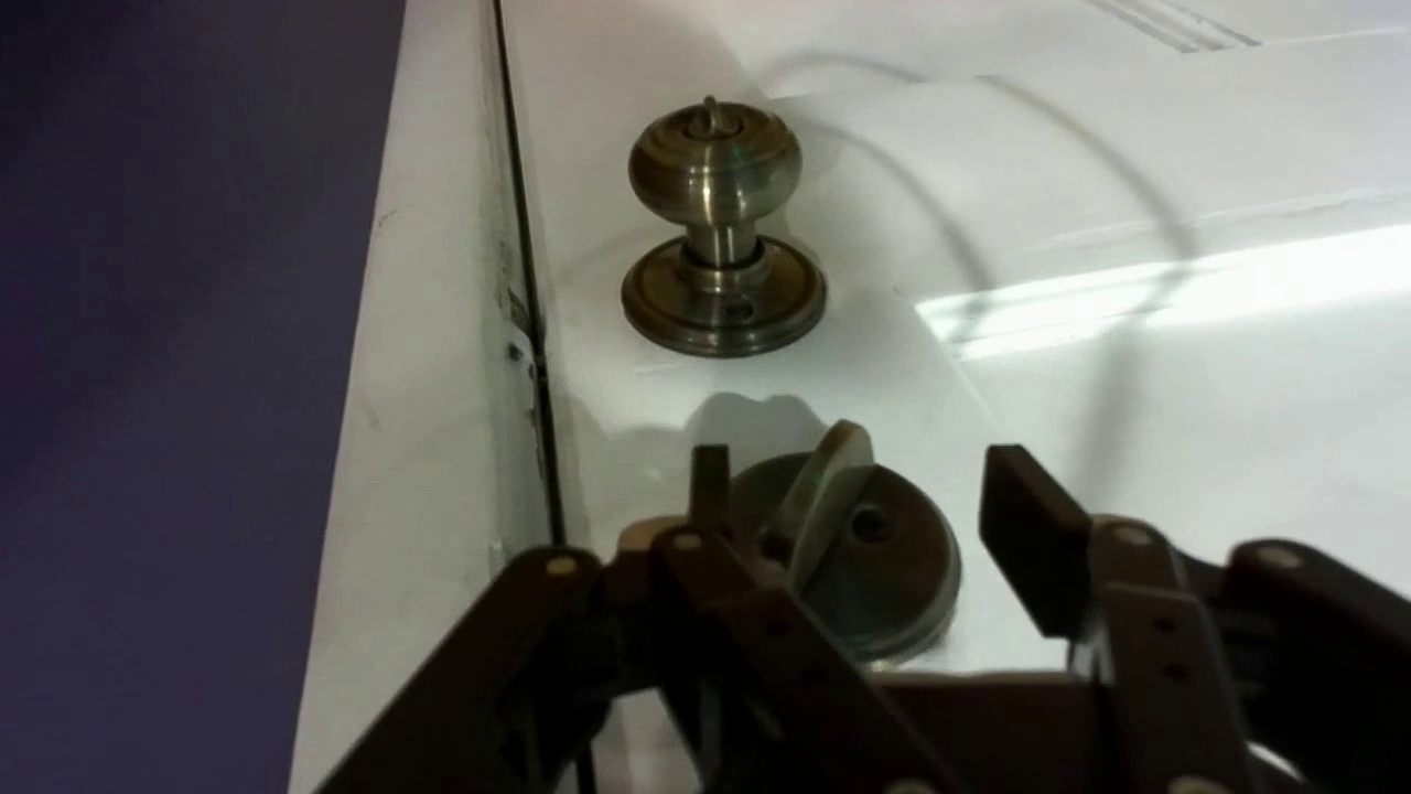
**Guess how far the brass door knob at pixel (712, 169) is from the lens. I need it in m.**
0.230 metres

